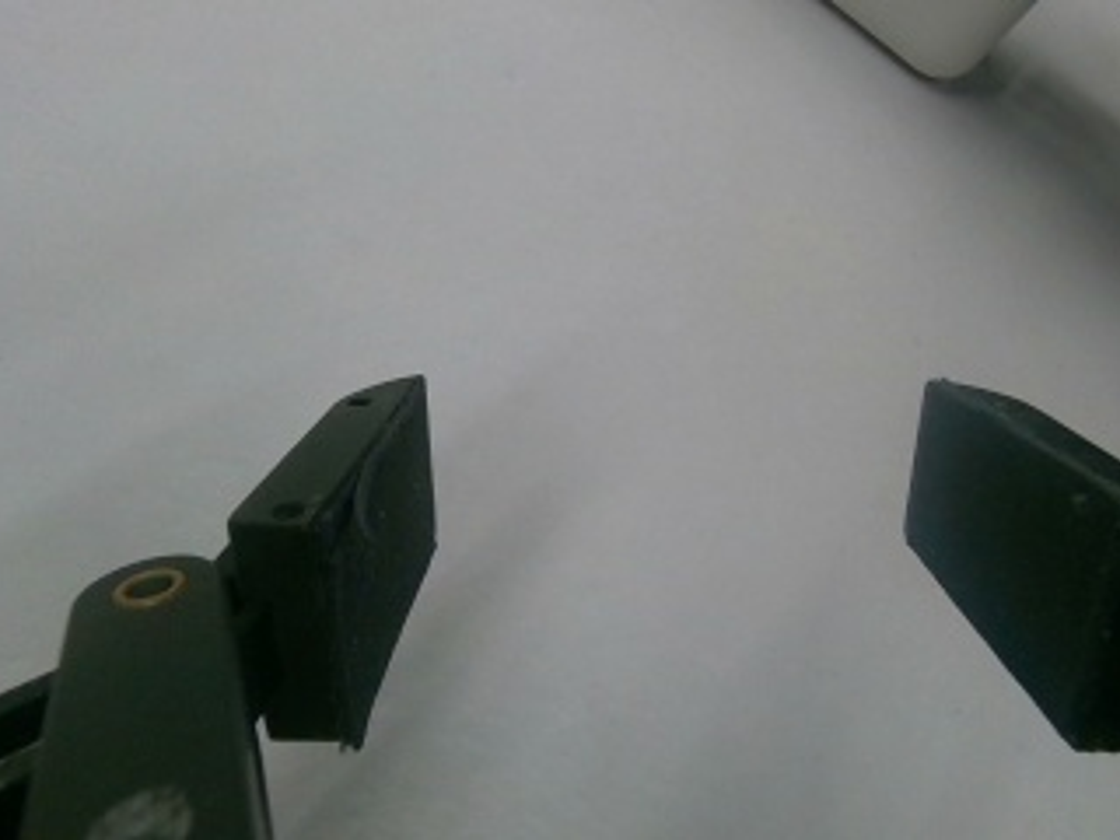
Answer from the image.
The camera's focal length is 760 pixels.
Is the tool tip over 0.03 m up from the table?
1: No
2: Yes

2: Yes

